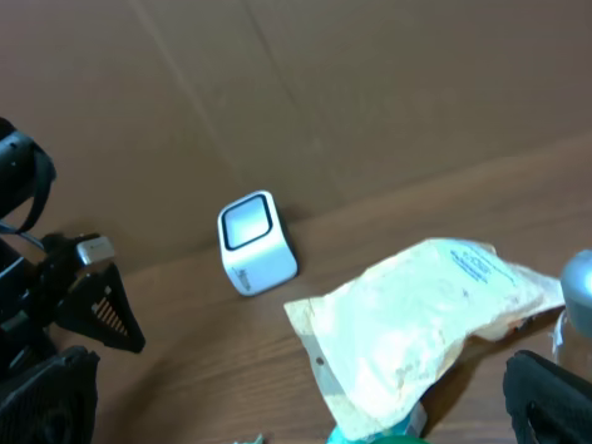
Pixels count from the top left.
| pixel of the white scanner | (257, 242) |
| farther from viewpoint the surface at (174, 301) vs the surface at (138, 255) | The surface at (138, 255). |
| the surface at (547, 158) distance from lens | 0.49 m. |
